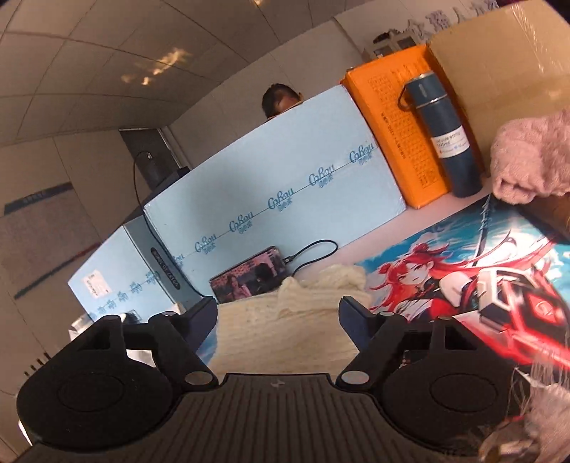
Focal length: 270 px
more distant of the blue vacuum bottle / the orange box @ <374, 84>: orange box
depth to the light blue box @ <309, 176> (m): 0.45
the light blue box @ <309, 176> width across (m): 0.22
